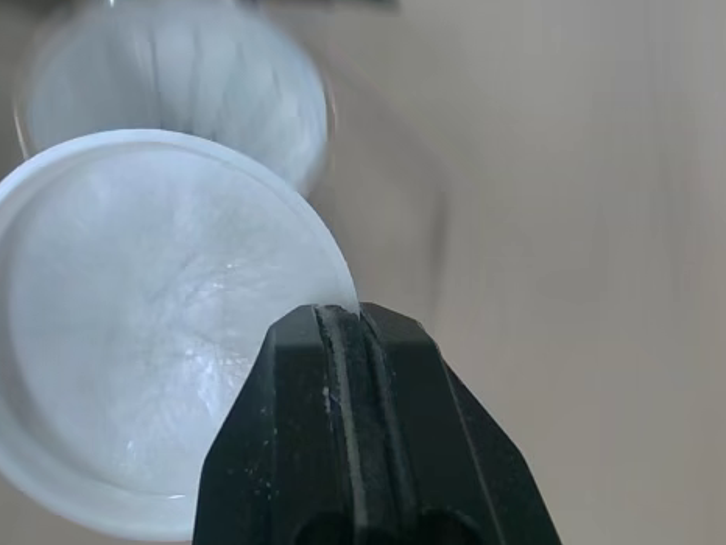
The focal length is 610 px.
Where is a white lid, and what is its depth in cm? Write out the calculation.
Location: (123, 273)
Opposite edges: (6, 477), (243, 155)
Span in pixels = sqrt((243 - 6)^2 + (477 - 155)^2) = 400 px
True span: about 6.5 cm
Distance from the camera = focal length * true span / span in pixels = 610 * 6.5 / 400 = 9.9 cm
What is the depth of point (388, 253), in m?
0.291
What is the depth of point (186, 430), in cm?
10.9
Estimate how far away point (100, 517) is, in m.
0.100
